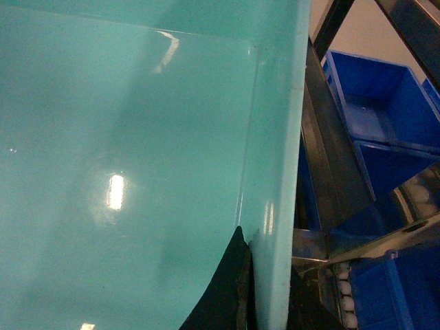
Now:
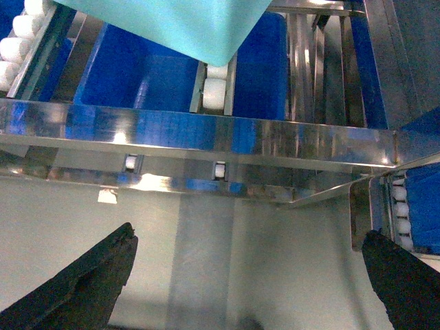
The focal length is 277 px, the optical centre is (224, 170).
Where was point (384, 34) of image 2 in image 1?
[317, 161]
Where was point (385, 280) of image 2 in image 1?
on the gripper
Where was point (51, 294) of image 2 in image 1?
on the gripper
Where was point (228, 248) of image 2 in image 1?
out of view
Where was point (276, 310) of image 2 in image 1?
out of view
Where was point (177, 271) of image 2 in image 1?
out of view
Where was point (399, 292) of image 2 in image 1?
on the gripper
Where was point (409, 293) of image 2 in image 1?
on the gripper
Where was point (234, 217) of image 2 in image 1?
hidden
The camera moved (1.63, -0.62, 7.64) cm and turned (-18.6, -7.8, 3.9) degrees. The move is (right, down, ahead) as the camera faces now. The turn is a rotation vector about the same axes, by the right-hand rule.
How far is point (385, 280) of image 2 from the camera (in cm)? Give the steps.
Match in image 1: it moves with the camera, so can't triangulate
Depth ≈ 8.8 cm
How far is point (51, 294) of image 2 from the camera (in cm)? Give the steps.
Match in image 1: it moves with the camera, so can't triangulate
Depth ≈ 6.6 cm
